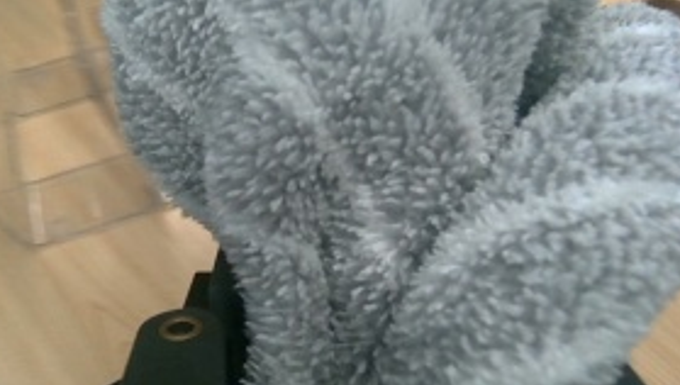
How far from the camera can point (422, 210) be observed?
0.073 metres

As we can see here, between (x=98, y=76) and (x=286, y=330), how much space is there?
1.116 feet

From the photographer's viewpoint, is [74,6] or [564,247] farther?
[74,6]

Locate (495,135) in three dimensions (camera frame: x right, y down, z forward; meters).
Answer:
(0.020, -0.008, 0.073)

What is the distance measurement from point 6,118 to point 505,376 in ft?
1.232

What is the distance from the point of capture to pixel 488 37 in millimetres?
70

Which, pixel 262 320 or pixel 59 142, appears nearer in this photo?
pixel 262 320

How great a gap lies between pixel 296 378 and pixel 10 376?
10.19 inches

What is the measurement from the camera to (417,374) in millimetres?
66

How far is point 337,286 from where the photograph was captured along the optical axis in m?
0.075

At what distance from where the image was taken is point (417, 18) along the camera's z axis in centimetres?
6.8

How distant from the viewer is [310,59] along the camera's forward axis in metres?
0.068

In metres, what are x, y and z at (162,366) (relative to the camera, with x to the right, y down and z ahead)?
(-0.023, 0.022, 0.065)

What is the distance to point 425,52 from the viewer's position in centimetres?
6.8

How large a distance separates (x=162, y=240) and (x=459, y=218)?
0.261m

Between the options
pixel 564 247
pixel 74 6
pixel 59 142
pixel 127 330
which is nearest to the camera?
pixel 564 247

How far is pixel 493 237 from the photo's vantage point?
0.065 m

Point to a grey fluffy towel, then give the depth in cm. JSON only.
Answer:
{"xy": [432, 198], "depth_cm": 7.3}
